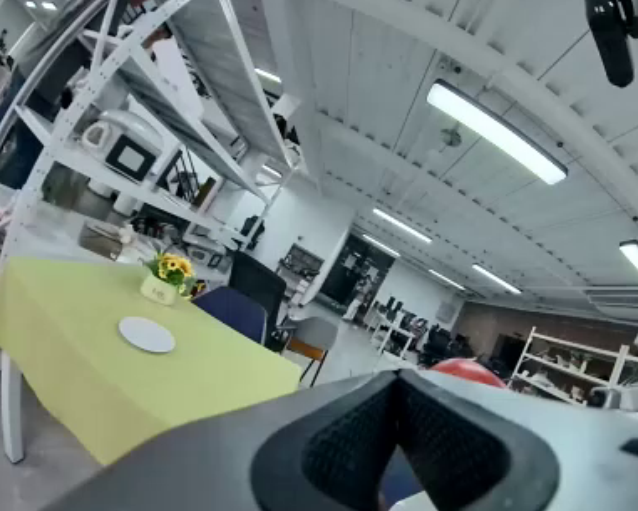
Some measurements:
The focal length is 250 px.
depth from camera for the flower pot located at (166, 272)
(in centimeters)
About 84 centimetres.
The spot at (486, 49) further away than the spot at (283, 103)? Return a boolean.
False
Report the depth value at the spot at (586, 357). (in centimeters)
About 228 centimetres.
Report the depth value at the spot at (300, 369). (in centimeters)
About 99 centimetres.
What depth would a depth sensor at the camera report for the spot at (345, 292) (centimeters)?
About 542 centimetres.
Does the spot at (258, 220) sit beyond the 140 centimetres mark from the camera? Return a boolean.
True
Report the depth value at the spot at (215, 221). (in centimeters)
About 193 centimetres.
